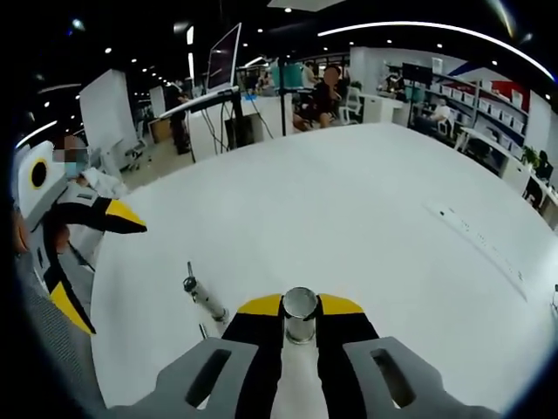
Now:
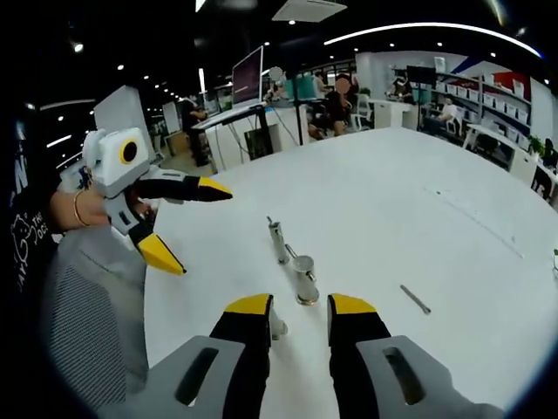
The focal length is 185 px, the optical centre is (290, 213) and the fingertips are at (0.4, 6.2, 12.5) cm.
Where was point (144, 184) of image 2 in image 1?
[61, 209]
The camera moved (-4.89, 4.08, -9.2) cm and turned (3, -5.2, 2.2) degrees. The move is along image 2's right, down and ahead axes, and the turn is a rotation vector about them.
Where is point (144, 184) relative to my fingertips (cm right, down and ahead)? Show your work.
Match in image 1: (61, 209)
Lens distortion: too large to triangulate
Estimated depth ~ 17.7 cm
Right of the camera ~ -18.5 cm
Down from the camera ~ -3.6 cm
From the fingertips = (right, down, depth) - fingertips = (-18.5, -3.6, 17.7) - (0.4, 6.2, 12.5) = (-18.9, -9.8, 5.2) cm
Would closing now pinch that exact spot? no
